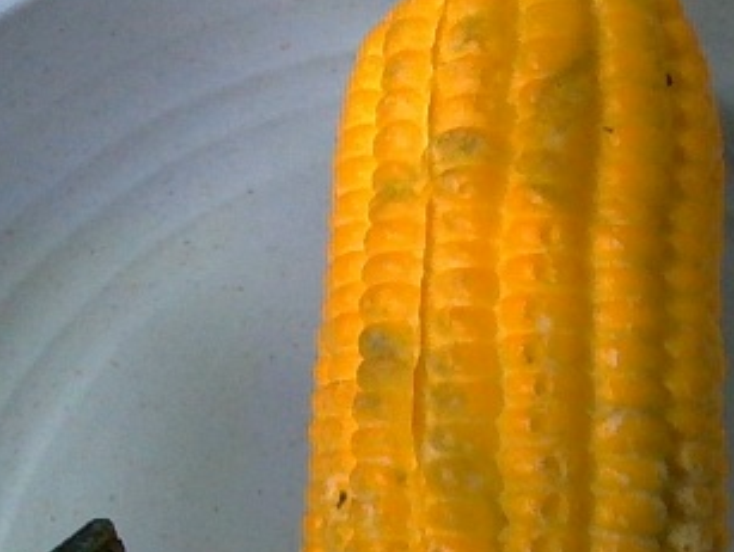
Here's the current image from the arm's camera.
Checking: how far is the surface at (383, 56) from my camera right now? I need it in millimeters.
117 mm
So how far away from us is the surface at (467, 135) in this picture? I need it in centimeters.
10 cm
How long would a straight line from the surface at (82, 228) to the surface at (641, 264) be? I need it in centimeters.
8 cm
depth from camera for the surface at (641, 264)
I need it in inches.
4 in
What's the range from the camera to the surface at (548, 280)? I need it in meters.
0.10 m
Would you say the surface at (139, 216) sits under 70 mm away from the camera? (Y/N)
N
